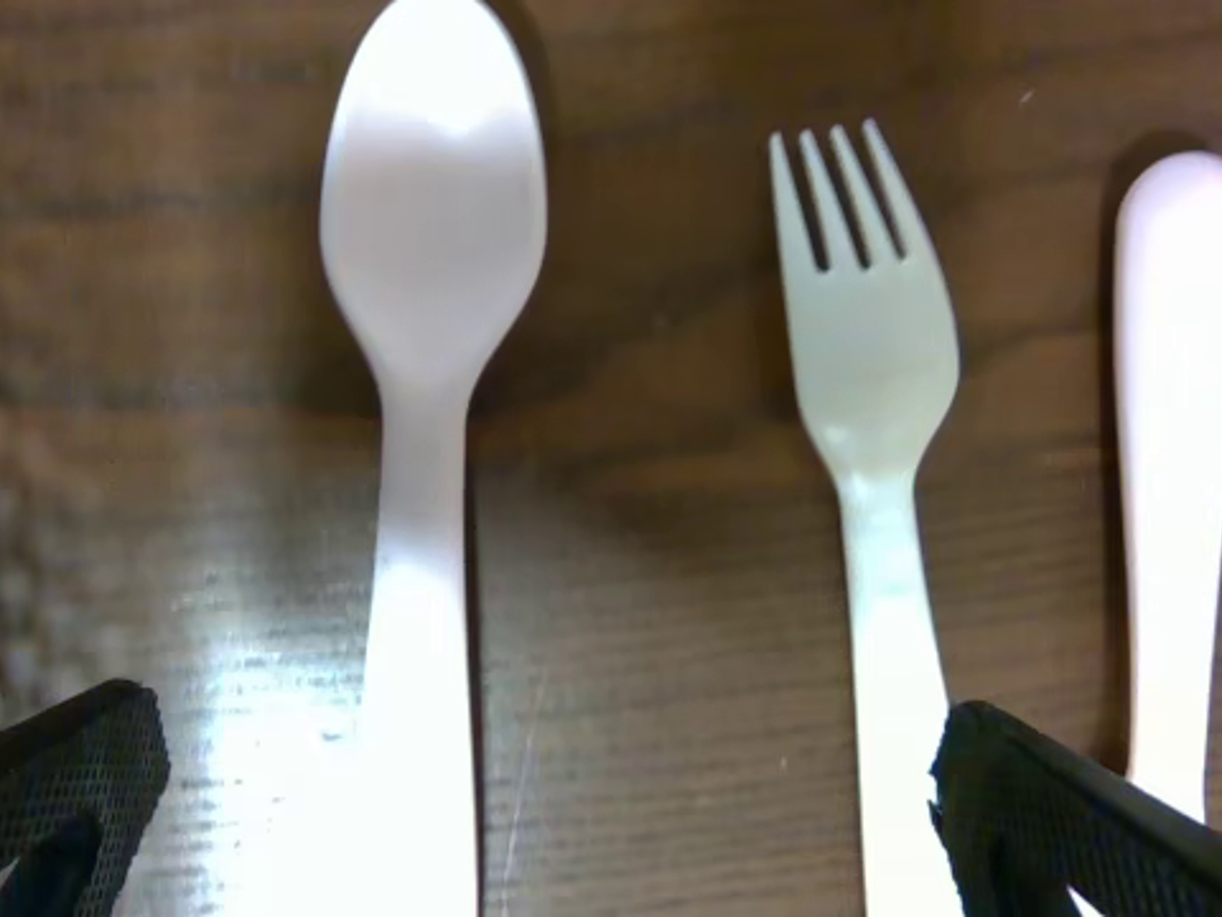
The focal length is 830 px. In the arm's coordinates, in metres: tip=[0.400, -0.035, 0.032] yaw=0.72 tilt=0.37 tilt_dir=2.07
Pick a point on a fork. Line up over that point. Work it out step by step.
Fork: pixel (869, 304)
Going straight down, the gripper lands at: (520, 645)
Gap right in the picture: about 0.052 m
Gap up in the picture: about 0.056 m
Picture right, in the arm's axes = (cos(yaw), sin(yaw)) = (cos(0.72), sin(0.72)) = (0.752, 0.659)
Picture up, in the arm's axes = (-sin(yaw), cos(yaw)) = (-0.659, 0.752)
Move = gap right * picture right + gap up * picture up = 0.052 * (0.752, 0.659) + 0.056 * (-0.659, 0.752) = (0.002, 0.076) m
Target = tip + move = (0.400, -0.035) + (0.002, 0.076) = (0.402, 0.041) m
Length of the move = sqrt(0.002^2 + 0.076^2) = 0.076 m
Lined up before the move (within 0.02 m)? 0.076 >= 0.02, so no
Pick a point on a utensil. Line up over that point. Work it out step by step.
Utensil: pixel (434, 164)
Going straight down, the gripper lands at: (520, 645)
Gap right in the picture: about -0.014 m
Gap up in the picture: about 0.075 m
Picture right, in the arm's axes = (cos(yaw), sin(yaw)) = (cos(0.72), sin(0.72)) = (0.752, 0.659)
Picture up, in the arm's axes = (-sin(yaw), cos(yaw)) = (-0.659, 0.752)
Move = gap right * picture right + gap up * picture up = -0.014 * (0.752, 0.659) + 0.075 * (-0.659, 0.752) = (-0.060, 0.047) m
Target = tip + move = (0.400, -0.035) + (-0.060, 0.047) = (0.340, 0.012) m
Length of the move = sqrt((-0.060)^2 + 0.047^2) = 0.076 m
Lined up before the move (within 0.02 m)? 0.076 >= 0.02, so no
